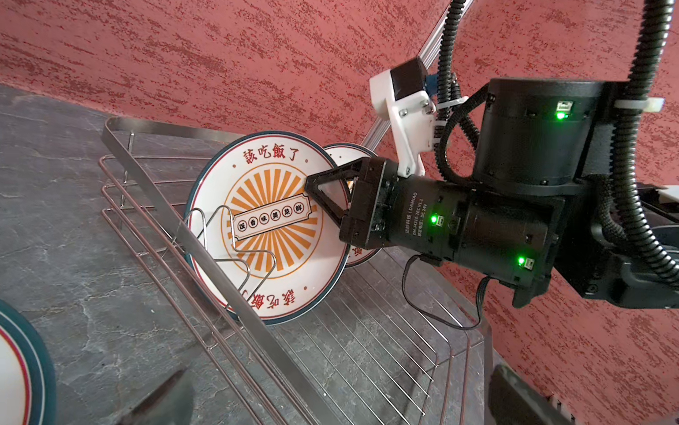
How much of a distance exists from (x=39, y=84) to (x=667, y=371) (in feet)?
3.636

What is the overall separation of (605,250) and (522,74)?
0.678m

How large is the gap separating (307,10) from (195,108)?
0.900 feet

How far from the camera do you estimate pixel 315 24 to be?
0.595 m

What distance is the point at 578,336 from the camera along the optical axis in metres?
0.607

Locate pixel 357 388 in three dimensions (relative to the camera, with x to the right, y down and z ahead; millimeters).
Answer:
(21, 189, 341)

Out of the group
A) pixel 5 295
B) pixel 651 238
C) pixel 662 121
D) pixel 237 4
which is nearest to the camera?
pixel 651 238

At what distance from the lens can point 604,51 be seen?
0.607 m

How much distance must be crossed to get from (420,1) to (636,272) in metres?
0.745

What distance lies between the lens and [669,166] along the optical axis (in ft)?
1.769

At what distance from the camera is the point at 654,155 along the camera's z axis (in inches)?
21.73

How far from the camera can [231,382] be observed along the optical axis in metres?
0.258

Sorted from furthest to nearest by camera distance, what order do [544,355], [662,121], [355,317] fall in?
1. [544,355]
2. [662,121]
3. [355,317]

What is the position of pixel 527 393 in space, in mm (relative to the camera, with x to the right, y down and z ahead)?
(50, 45, 78)

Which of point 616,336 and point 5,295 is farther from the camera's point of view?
point 616,336

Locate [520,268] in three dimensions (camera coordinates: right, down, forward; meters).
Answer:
(0.111, 0.032, 0.183)

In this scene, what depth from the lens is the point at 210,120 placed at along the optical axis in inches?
23.51

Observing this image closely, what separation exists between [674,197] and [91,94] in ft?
2.244

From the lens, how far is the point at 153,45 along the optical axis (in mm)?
466

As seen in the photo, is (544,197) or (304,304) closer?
(544,197)

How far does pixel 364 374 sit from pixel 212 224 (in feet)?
0.795

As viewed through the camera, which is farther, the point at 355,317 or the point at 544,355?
the point at 544,355

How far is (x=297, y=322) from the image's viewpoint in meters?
0.366
